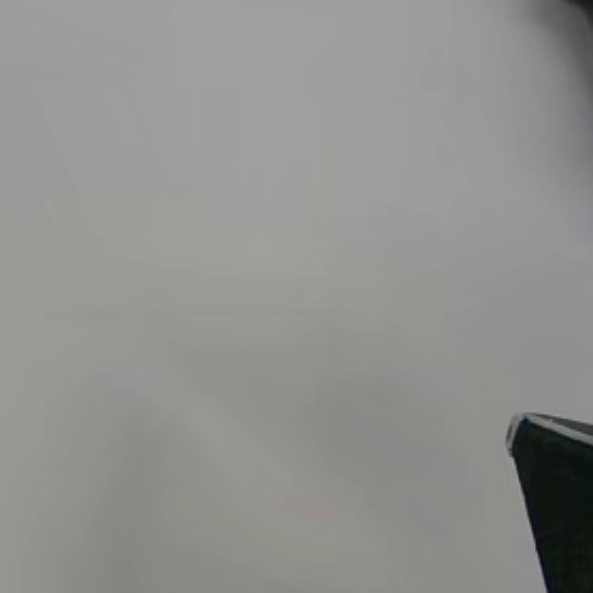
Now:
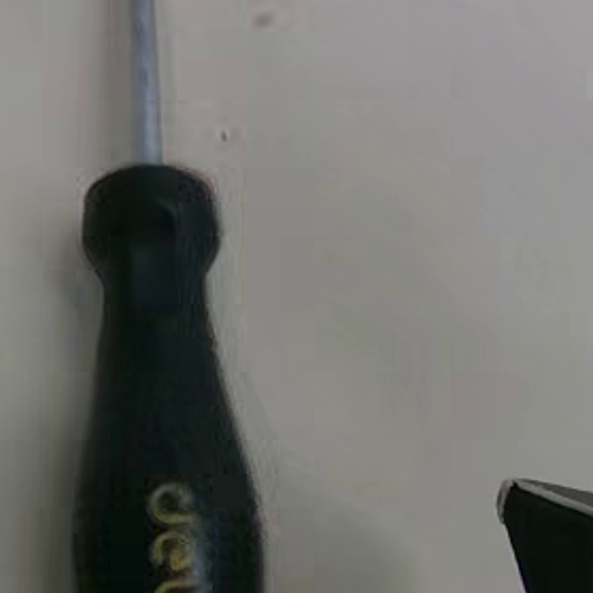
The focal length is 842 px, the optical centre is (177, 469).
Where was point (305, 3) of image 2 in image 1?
out of view
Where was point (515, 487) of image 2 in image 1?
on the gripper
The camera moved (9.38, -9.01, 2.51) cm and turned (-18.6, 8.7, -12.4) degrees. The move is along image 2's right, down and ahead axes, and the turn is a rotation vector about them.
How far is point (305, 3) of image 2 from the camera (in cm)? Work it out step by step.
Match in image 1: out of view, so can't triangulate
Depth by eye ≈ 14.9 cm
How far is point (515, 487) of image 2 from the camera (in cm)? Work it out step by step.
Match in image 1: it moves with the camera, so can't triangulate
Depth by eye ≈ 9.7 cm
